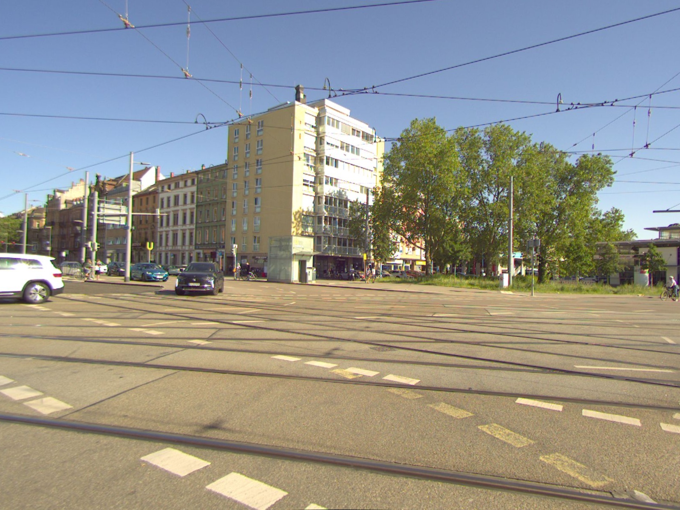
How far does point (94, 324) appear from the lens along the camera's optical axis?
9.02m

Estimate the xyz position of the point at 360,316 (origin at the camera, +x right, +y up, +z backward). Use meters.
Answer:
(0.59, -1.69, -11.98)

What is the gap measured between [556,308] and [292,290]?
13093 mm

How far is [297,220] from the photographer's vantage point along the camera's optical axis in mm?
56793

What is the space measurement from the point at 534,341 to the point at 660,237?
245ft

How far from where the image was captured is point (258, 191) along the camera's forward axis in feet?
198

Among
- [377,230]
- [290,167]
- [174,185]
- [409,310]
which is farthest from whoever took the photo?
[174,185]

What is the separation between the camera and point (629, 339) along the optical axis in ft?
29.7

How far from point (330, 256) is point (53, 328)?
2097 inches

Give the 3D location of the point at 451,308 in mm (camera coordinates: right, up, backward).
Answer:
(4065, -1869, -15192)

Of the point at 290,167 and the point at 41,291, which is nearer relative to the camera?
the point at 41,291

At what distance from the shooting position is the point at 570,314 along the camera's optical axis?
46.1ft

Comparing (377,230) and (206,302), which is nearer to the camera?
(206,302)

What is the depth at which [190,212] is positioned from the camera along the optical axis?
73507 mm

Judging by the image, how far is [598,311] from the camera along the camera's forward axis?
51.0 feet

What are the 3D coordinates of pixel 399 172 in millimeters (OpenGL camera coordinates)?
(7634, 10075, -53331)

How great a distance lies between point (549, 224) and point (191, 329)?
51.3 m

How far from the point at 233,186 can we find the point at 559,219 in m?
47.0

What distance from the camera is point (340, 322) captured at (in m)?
10.5

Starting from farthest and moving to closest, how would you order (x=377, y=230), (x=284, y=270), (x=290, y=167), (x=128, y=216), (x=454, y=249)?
(x=290, y=167)
(x=377, y=230)
(x=454, y=249)
(x=284, y=270)
(x=128, y=216)

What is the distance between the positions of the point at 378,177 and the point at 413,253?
83.7 ft

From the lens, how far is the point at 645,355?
736cm
